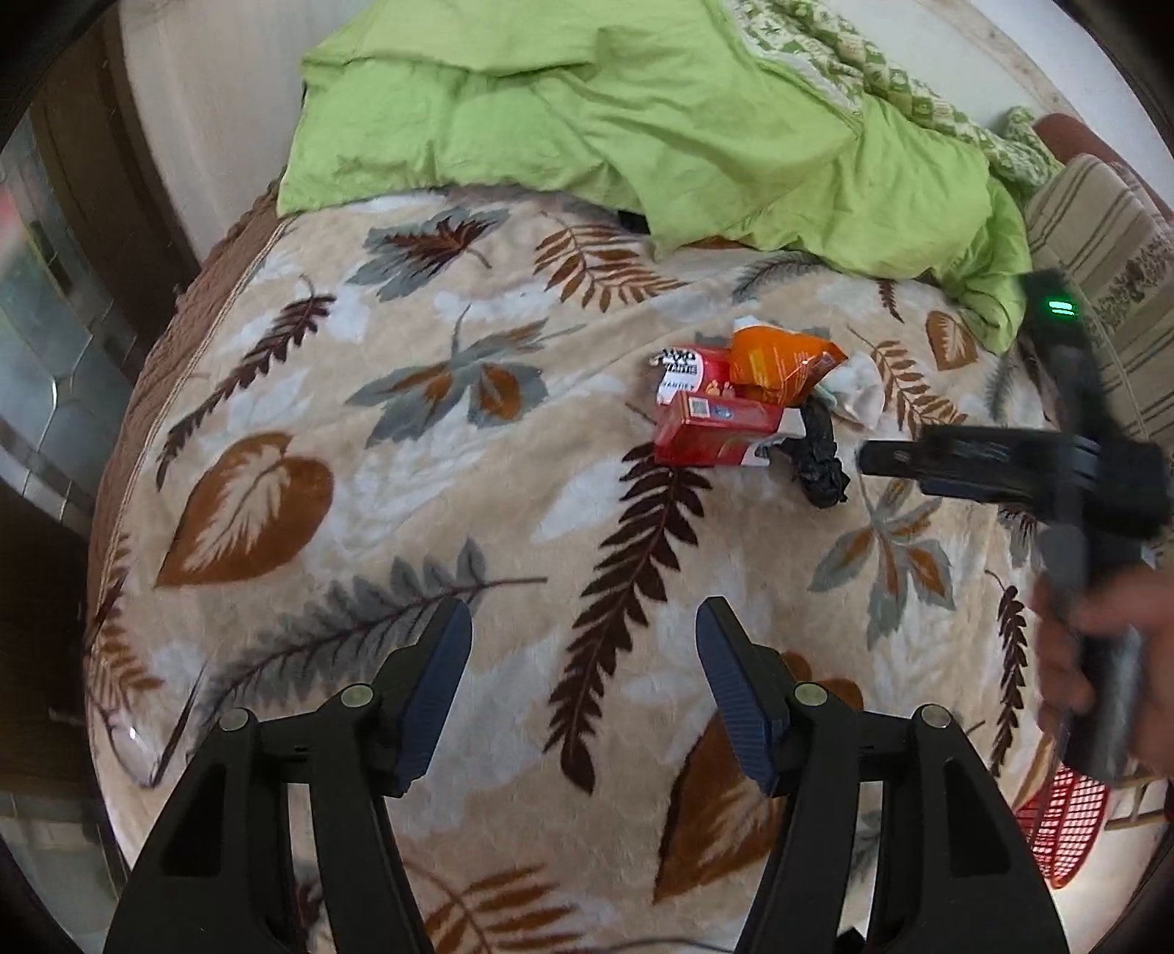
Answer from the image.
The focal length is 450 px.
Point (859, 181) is 0.11 m above the bed.
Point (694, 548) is 0.00 m above the bed.
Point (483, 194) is 0.02 m above the bed.
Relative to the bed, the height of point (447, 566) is 0.00 m.
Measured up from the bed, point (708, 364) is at 0.03 m.
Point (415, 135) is 0.10 m above the bed.
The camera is 0.25 m above the bed.
